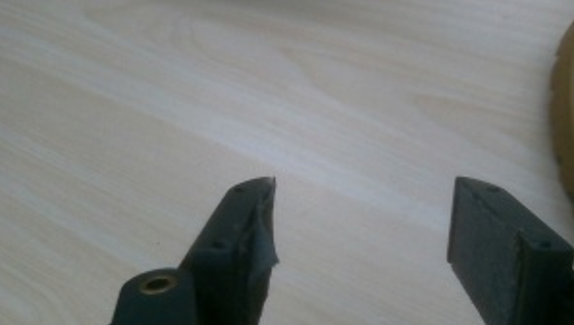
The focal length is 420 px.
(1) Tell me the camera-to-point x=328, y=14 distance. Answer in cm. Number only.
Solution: 25
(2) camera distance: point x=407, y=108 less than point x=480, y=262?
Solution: nope
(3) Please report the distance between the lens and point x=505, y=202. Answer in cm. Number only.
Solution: 8
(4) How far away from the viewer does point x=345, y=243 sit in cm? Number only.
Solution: 20
